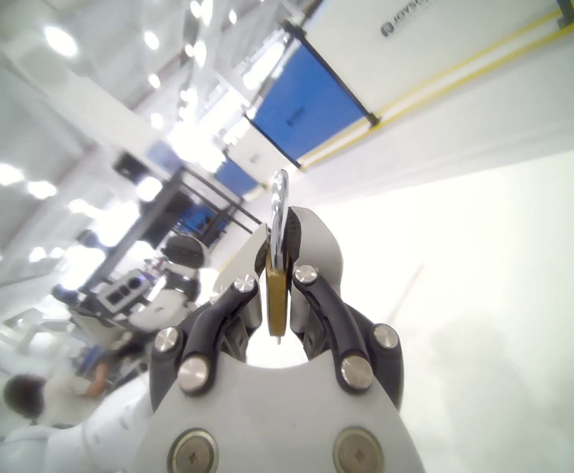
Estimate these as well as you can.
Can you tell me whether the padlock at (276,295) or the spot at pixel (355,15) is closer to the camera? The padlock at (276,295).
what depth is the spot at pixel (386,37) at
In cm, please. Around 155.8cm.
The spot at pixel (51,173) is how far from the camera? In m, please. Around 3.774m.
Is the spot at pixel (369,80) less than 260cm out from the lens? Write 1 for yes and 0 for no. 1
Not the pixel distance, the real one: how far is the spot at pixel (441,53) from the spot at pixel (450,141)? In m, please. Around 0.817m.
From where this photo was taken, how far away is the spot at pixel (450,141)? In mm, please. Around 1245mm.
